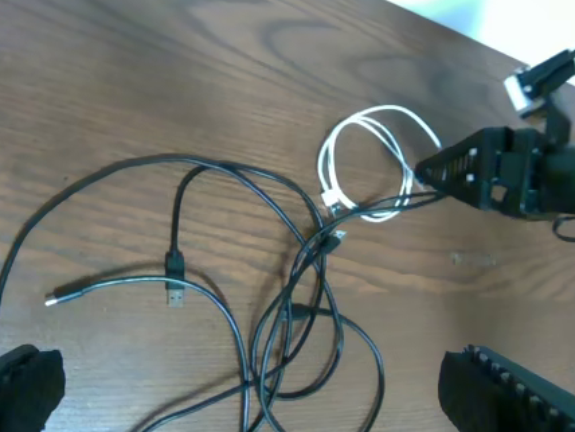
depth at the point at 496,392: 3.1 inches
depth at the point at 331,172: 17.8 inches
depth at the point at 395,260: 18.9 inches
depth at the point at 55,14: 13.1 inches
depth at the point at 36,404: 3.2 inches
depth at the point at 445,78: 22.7 inches
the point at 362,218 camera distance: 18.3 inches
